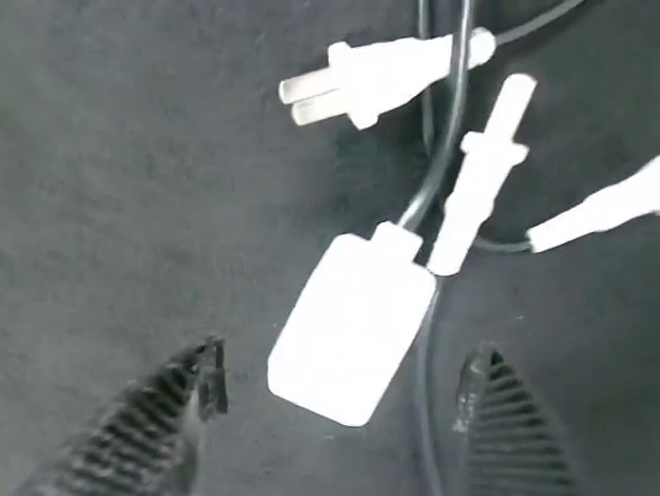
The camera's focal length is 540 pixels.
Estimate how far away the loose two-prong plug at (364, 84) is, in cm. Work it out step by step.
Physical span: about 4.0 cm
Edges: (279, 91), (438, 79)
Span in pixels = sqrt((438 - 279)^2 + (91 - 79)^2) = 159 px
Distance = focal length * physical span / span in pixels = 540 * 4.0 / 159 = 13.6 cm
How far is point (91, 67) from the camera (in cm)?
14.6
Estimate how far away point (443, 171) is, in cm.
14.8
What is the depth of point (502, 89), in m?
0.146
